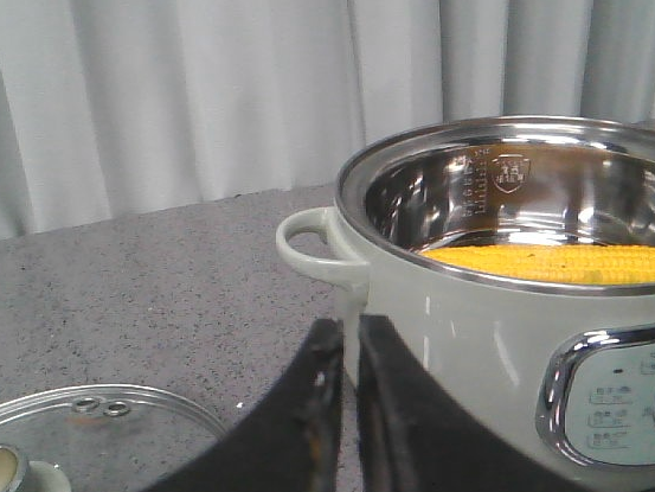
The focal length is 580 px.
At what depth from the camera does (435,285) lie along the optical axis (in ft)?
0.858

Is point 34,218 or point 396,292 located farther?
point 34,218

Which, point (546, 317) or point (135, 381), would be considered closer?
point (546, 317)

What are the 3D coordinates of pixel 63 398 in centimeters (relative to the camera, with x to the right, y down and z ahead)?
(-17.9, 10.3, 41.2)

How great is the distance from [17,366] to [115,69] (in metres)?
0.314

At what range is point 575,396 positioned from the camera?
256 mm

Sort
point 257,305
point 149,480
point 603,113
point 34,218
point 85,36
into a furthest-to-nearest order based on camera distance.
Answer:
point 603,113 > point 34,218 > point 85,36 > point 257,305 > point 149,480

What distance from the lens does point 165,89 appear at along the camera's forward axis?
24.99 inches

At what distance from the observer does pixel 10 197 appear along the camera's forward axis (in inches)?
25.15

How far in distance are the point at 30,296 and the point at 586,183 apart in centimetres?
47.3

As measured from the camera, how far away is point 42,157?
24.42 inches

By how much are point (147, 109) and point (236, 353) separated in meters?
0.327

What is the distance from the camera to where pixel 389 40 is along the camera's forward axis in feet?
2.180

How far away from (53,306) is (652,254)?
0.461 meters

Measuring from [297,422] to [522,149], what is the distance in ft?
1.282

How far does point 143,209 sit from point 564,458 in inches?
21.22

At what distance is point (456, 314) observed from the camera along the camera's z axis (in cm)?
26.1

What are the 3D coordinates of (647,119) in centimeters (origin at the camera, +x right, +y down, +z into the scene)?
(46.6, -18.4, 83.5)

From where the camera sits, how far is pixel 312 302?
490 mm

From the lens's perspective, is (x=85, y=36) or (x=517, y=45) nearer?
(x=85, y=36)

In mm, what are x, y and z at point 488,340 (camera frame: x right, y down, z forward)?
(71, 42, 259)

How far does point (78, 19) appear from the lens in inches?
22.25

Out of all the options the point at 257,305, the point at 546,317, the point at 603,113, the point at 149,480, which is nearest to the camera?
the point at 546,317
